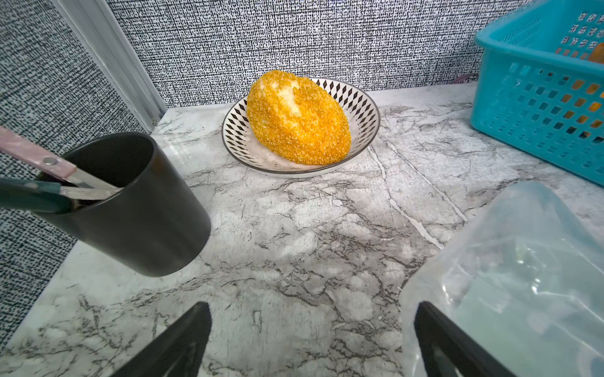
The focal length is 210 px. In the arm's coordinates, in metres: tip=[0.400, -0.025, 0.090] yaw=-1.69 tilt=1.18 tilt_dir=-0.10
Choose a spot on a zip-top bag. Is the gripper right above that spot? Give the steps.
Zip-top bag: pixel (523, 277)
Going straight down, the gripper lands at: (314, 340)
Gap right in the picture ≈ 0.174 m
Gap up in the picture ≈ 0.041 m
Picture right, in the arm's axes = (cos(yaw), sin(yaw)) = (cos(-1.69), sin(-1.69)) = (-0.119, -0.993)
Picture up, in the arm's axes = (-sin(yaw), cos(yaw)) = (0.993, -0.119)
Move = gap right × picture right + gap up × picture up = 0.174 × (-0.119, -0.993) + 0.041 × (0.993, -0.119) = (0.020, -0.178) m
Target = tip + move = (0.400, -0.025) + (0.020, -0.178) = (0.420, -0.203) m
Length of the move = √(0.020² + (-0.178)²) = 0.179 m
Lined up (within 0.02 m)? 0.179 ≥ 0.02, so no
